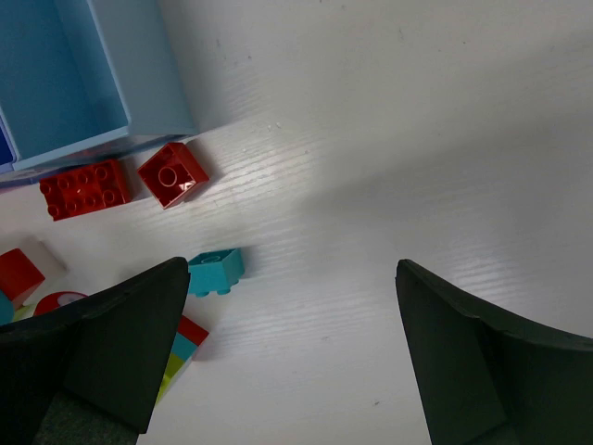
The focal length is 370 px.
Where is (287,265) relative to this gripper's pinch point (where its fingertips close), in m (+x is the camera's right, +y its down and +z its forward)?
(-0.006, 0.013, 0.106)

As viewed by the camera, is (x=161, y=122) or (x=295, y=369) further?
(x=295, y=369)

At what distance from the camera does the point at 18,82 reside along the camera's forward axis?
20.3 cm

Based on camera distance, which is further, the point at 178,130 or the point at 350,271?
the point at 350,271

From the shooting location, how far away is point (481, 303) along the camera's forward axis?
3.77 inches

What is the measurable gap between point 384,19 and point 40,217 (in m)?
0.289

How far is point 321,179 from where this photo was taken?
9.38 inches

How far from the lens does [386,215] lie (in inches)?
9.29

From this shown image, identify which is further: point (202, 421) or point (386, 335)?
point (202, 421)

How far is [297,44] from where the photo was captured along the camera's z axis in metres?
0.223

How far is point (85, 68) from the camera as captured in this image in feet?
0.812

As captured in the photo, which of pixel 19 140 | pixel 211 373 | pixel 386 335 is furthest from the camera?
pixel 211 373

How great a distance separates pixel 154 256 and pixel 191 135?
0.096 metres

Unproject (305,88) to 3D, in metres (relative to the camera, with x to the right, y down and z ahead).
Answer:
(0.000, -0.082, 0.228)

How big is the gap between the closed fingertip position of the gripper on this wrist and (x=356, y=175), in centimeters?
10.5

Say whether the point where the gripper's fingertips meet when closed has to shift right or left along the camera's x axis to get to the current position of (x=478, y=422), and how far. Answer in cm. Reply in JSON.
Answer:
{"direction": "right", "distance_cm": 4.4}

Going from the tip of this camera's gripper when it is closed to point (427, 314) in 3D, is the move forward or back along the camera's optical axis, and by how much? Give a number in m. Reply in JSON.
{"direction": "back", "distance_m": 0.040}

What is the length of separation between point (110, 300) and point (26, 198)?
0.253m

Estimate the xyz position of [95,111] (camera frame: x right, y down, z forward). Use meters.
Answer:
(-0.147, -0.076, 0.253)

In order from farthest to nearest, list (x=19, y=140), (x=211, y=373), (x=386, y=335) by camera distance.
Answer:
(x=211, y=373) > (x=386, y=335) > (x=19, y=140)

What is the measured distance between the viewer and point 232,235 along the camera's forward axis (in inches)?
10.14

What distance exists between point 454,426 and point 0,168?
0.779 feet

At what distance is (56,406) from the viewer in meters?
0.072

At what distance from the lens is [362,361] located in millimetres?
261

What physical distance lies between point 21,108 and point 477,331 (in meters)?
0.247

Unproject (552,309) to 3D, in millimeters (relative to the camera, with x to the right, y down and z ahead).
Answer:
(159, 57, 230)

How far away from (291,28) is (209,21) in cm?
5.3
